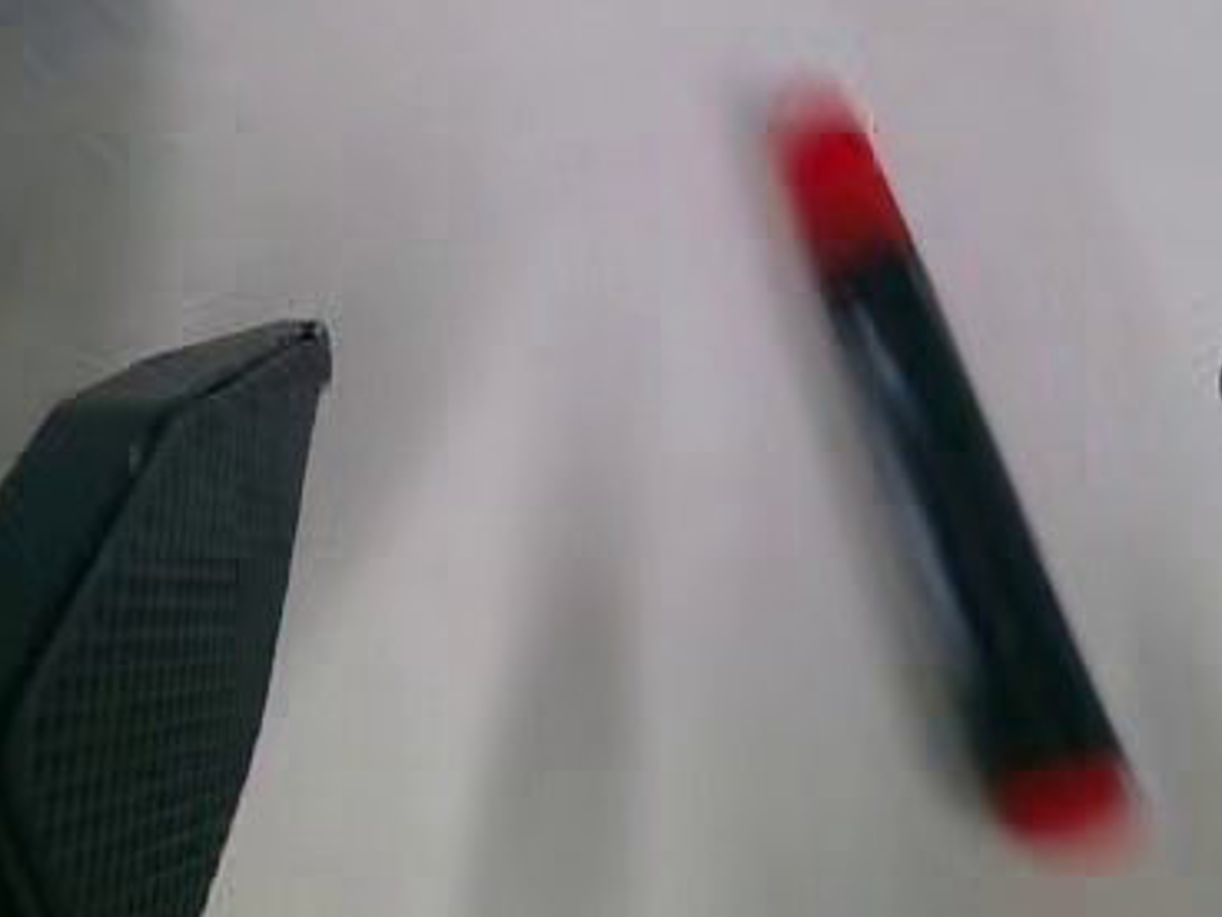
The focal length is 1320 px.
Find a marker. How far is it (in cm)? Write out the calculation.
Location: (948, 476)
Edge pixels: (877, 496), (997, 447)
Span in pixels = √((997 − 877)² + (496 − 447)²) = 130 px
Physical span ≈ 2.0 cm
Distance from the camera = focal length × physical span / span in pixels = 1320 × 2.0 / 130 = 20.3 cm
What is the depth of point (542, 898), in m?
0.157
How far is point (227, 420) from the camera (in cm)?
8.1
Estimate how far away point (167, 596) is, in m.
0.071
